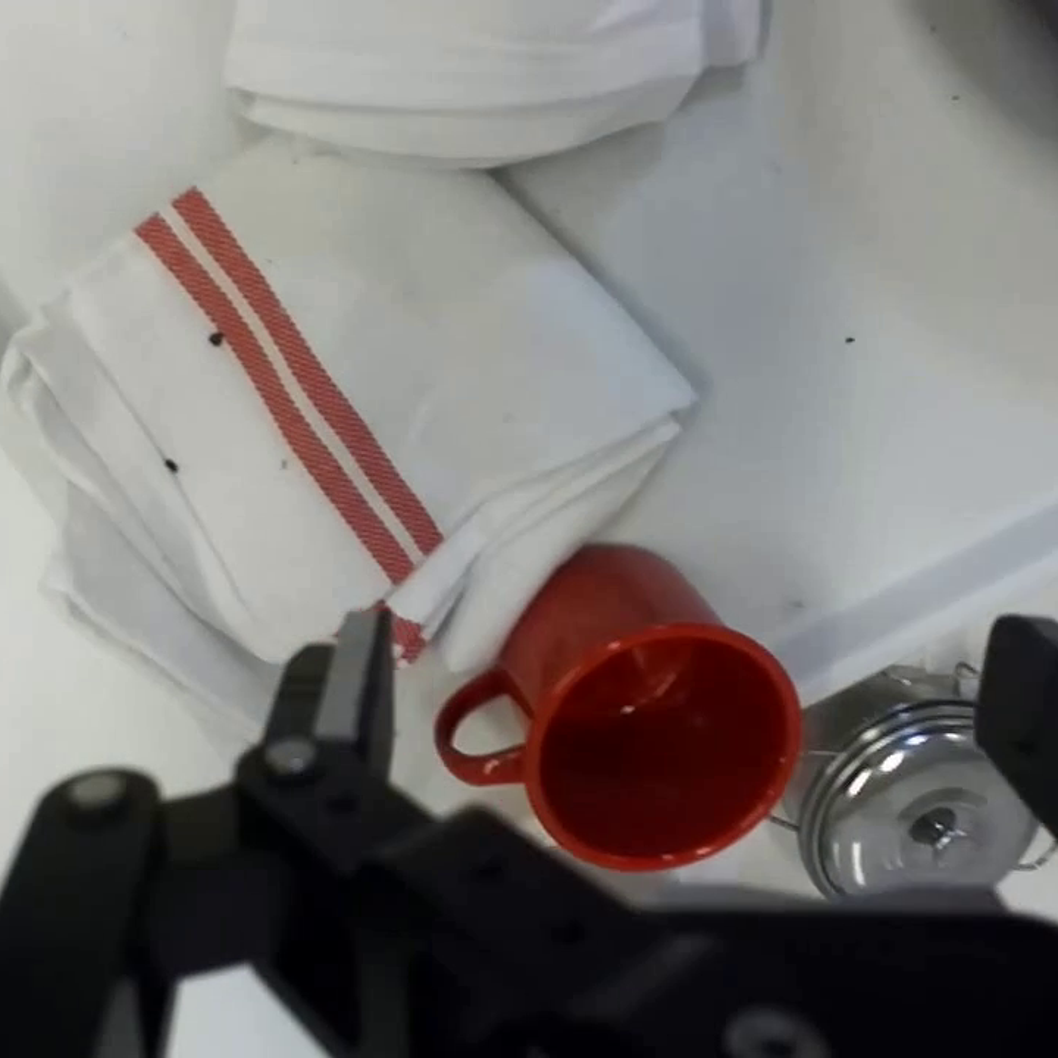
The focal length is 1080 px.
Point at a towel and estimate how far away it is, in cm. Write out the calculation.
Position in the image: (344, 394)
Edges: (115, 638), (525, 214)
Span in the image = sqrt((525 - 115)**2 + (638 - 214)**2) = 590 px
Physical span ~ 19.0 cm
Distance = focal length * physical span / span in the image = 1080 * 19.0 / 590 = 34.8 cm
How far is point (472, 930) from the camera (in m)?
0.086
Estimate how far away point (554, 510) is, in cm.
37.3
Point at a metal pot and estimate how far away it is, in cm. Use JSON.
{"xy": [913, 820], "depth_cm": 42.2}
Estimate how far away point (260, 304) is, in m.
0.345
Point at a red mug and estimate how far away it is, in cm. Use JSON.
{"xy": [651, 695], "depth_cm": 42.1}
